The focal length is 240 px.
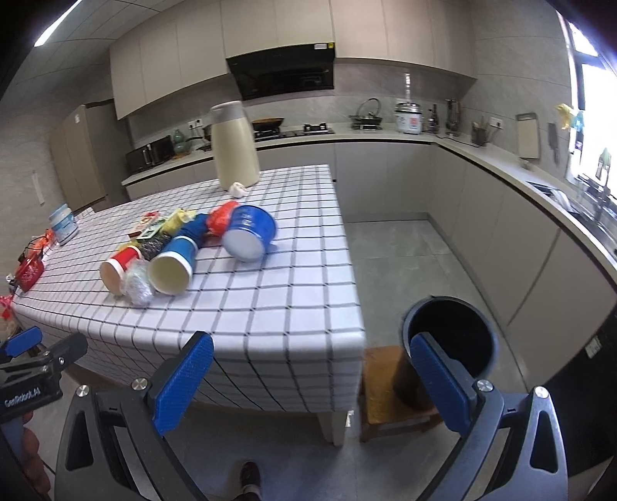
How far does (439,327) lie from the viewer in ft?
1.82

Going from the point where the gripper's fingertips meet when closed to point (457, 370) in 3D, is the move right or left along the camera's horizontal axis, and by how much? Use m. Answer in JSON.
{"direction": "right", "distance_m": 0.056}

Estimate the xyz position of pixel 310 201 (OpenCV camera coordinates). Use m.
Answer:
(0.001, -0.145, 0.526)

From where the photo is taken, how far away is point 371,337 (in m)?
1.22

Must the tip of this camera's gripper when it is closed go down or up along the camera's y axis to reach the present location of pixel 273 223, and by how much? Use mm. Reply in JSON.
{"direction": "up", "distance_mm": 102}

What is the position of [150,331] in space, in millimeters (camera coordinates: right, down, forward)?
(-221, 93, 266)

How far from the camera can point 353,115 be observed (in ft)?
6.51

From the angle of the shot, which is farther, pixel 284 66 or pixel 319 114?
pixel 319 114

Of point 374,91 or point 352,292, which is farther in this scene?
point 374,91

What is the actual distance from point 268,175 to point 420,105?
2171 millimetres

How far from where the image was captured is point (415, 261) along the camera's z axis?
5.454ft

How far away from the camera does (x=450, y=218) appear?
1.64 metres

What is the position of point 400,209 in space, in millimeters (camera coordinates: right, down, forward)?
(849, -520, 2055)

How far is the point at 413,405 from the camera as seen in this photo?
518 millimetres

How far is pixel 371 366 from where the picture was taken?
2.159ft

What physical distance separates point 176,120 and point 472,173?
2.79 m

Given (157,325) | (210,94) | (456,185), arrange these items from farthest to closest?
(210,94)
(456,185)
(157,325)

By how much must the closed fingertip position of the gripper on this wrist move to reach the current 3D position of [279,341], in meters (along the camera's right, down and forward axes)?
(-0.035, 0.047, 0.119)

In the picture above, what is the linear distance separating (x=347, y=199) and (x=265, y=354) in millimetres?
1927

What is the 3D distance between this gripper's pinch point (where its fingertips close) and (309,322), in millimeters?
140

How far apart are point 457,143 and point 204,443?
255.9 cm

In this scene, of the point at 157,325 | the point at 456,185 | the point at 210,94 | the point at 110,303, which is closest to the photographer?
the point at 157,325

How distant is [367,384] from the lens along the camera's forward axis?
0.61m

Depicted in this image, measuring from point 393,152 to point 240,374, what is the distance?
195.2 centimetres

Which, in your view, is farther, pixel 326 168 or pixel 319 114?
pixel 319 114

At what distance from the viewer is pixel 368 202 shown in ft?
6.65

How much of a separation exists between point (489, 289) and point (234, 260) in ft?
5.02
